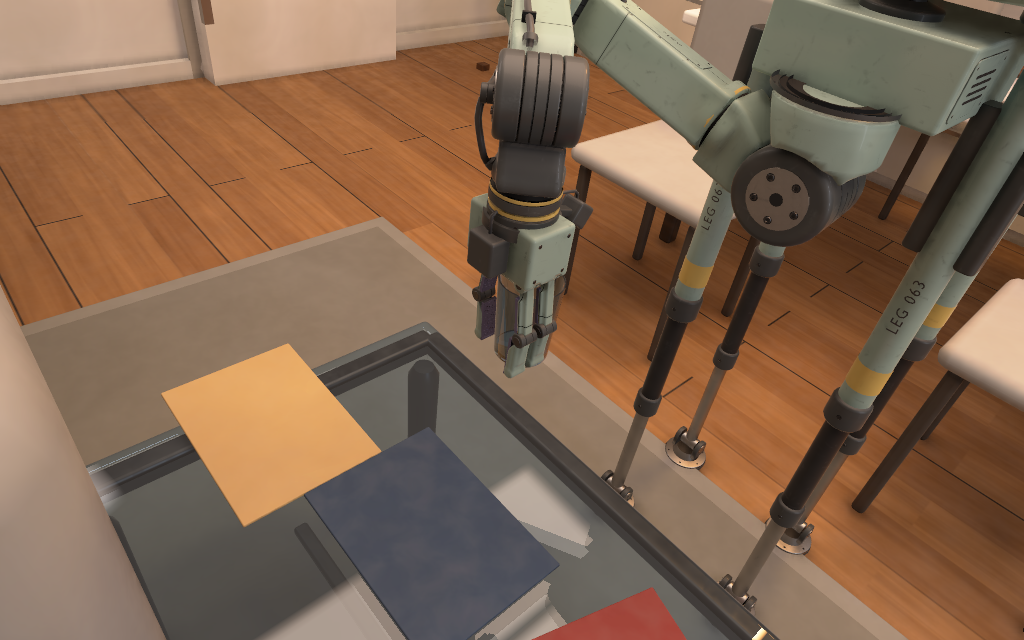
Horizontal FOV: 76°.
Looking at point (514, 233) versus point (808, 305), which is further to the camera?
point (808, 305)

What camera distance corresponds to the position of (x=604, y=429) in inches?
61.32

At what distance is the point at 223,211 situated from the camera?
2147 mm

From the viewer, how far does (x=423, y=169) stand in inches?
99.82

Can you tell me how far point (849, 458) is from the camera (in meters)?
1.60

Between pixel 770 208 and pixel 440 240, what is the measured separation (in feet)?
5.10

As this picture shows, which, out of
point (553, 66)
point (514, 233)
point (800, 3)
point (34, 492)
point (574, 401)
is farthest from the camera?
point (574, 401)

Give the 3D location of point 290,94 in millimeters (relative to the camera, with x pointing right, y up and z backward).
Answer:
(-1003, 1021, -2963)

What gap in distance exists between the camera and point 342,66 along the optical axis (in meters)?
3.31

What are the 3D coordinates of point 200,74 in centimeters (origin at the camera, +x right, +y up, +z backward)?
(-142.4, 112.2, -299.1)

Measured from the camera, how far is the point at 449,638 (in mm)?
730

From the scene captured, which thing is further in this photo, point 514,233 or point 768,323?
point 768,323

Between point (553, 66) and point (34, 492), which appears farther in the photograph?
point (553, 66)

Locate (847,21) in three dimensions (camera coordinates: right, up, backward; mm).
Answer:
(321, 286, -626)

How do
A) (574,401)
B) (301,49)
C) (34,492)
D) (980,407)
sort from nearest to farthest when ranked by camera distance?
(34,492)
(574,401)
(980,407)
(301,49)

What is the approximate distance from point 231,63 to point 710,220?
2.72 metres

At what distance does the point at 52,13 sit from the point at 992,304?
326.4 centimetres

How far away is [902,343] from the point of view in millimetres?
804

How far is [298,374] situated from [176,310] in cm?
89.5

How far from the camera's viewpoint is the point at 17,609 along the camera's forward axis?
39.8cm

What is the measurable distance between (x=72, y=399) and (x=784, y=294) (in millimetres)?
2000

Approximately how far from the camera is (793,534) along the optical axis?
1.36 meters

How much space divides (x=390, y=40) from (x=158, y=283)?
2.11 metres
